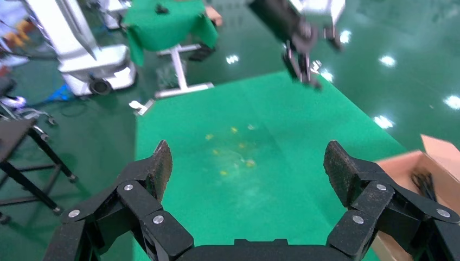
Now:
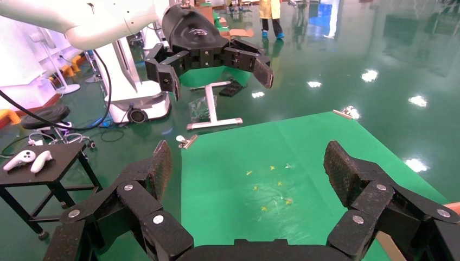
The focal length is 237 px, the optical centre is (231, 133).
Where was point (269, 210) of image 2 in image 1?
[229, 174]
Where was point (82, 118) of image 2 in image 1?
[36, 91]
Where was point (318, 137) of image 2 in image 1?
[284, 95]
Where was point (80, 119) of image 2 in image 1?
[33, 93]
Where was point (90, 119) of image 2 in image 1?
[45, 93]
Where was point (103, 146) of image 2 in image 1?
[64, 122]
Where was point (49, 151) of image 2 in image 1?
out of view
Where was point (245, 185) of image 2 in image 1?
[204, 150]
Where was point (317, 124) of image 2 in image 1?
[284, 82]
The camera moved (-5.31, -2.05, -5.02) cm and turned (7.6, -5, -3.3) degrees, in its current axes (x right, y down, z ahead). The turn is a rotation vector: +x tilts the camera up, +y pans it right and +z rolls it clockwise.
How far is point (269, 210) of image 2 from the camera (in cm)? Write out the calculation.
Match in image 1: (229, 174)
Lens distortion: small
With the camera's turn undone = (229, 174) rotated by (-7.6, 5, 3.3) degrees = (247, 208)
Parallax in x = 247 - 269 = -22 px
Pixels from centre = 247 - 231 = 16 px
Depth = (focal length * move right - pixels from centre * move ahead) / parallax = (237 * (-5.31) - 16 * (-5.02)) / (-22) = (-1258.47 - (-80.32)) / (-22) = -1178.15 / (-22) = 53.6 cm
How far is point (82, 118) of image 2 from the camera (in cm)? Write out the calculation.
Match in image 1: (36, 91)
Lens distortion: small
With the camera's turn undone = (36, 91) rotated by (-7.6, 5, 3.3) degrees = (73, 115)
Parallax in x = 73 - 82 = -9 px, too small to triangulate
Depth by eye ≈ 229.6 cm
